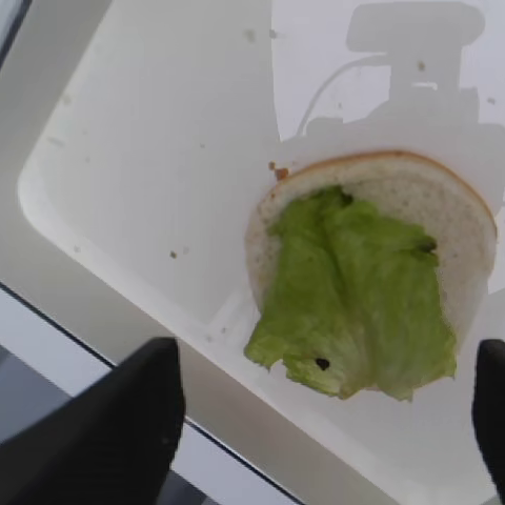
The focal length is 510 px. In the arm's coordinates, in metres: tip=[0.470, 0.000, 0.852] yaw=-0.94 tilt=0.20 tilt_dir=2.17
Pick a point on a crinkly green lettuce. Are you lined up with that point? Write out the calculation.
Crinkly green lettuce: at (354, 294)
Going straight down, the gripper lands at: (357, 288)
Error right in the picture ≈ -0.002 m
Error up in the picture ≈ -0.004 m
Picture right, in the arm's axes = (cos(yaw), sin(yaw)) = (cos(-0.94), sin(-0.94)) = (0.590, -0.808)
Picture up, in the arm's axes = (-sin(yaw), cos(yaw)) = (0.808, 0.590)
Move = error right × picture right + error up × picture up = -0.002 × (0.590, -0.808) + (-0.004) × (0.808, 0.590) = (-0.004, -0.001) m
New position = tip + move = (0.470, 0.000) + (-0.004, -0.001) = (0.466, -0.001) m
Distance to move = √((-0.004)² + (-0.001)²) = 0.004 m
Lined up (within 0.02 m)? 0.004 < 0.02, so yes
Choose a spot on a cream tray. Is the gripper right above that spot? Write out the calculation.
Cream tray: at (148, 157)
Going straight down, the gripper lands at: (357, 288)
Error right in the picture ≈ -0.082 m
Error up in the picture ≈ 0.032 m
Picture right, in the arm's axes = (cos(yaw), sin(yaw)) = (cos(-0.94), sin(-0.94)) = (0.590, -0.808)
Picture up, in the arm's axes = (-sin(yaw), cos(yaw)) = (0.808, 0.590)
Move = error right × picture right + error up × picture up = -0.082 × (0.590, -0.808) + 0.032 × (0.808, 0.590) = (-0.023, 0.085) m
New position = tip + move = (0.470, 0.000) + (-0.023, 0.085) = (0.447, 0.085) m
Distance to move = √((-0.023)² + 0.085²) = 0.088 m
Lined up (within 0.02 m)? 0.088 ≥ 0.02, so no
